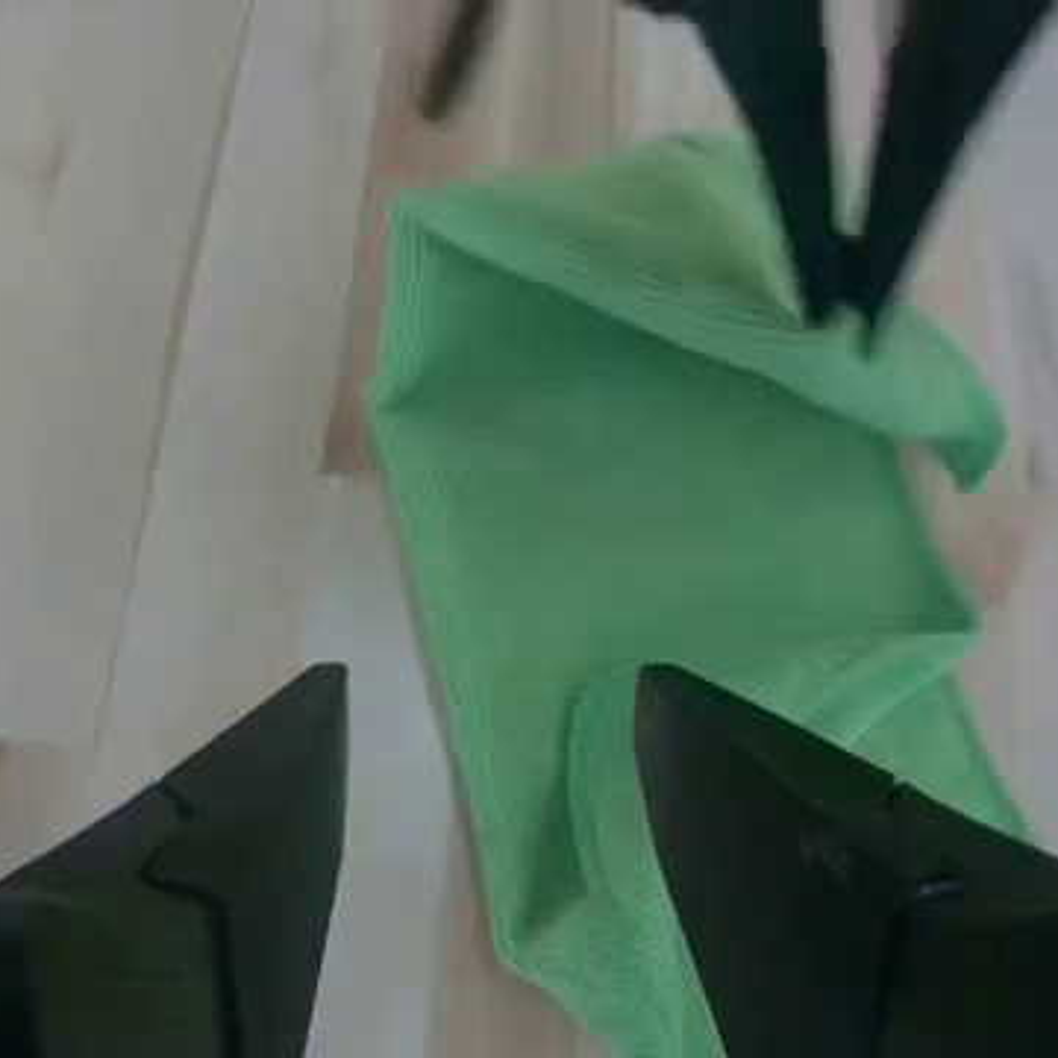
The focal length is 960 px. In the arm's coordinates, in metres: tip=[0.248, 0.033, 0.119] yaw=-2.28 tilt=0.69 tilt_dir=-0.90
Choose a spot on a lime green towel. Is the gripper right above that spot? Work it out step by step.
Lime green towel: pixel (639, 436)
Where the gripper would land: (364, 778)
Offset right in the image ≈ 0.078 m
Offset up in the image ≈ 0.096 m
Image right, in the arm's axes = (cos(yaw), sin(yaw)) = (cos(-2.28), sin(-2.28)) = (-0.651, -0.759)
Image up, in the arm's axes = (-sin(yaw), cos(yaw)) = (0.759, -0.651)
Move = offset right · image right + offset up · image up = 0.078 · (-0.651, -0.759) + 0.096 · (0.759, -0.651) = (0.022, -0.122) m
Goal = tip + move = (0.248, 0.033) + (0.022, -0.122) = (0.270, -0.089) m
Length of the move = √(0.022² + (-0.122)²) = 0.124 m
Lined up (within 0.02 m)? 0.124 ≥ 0.02, so no
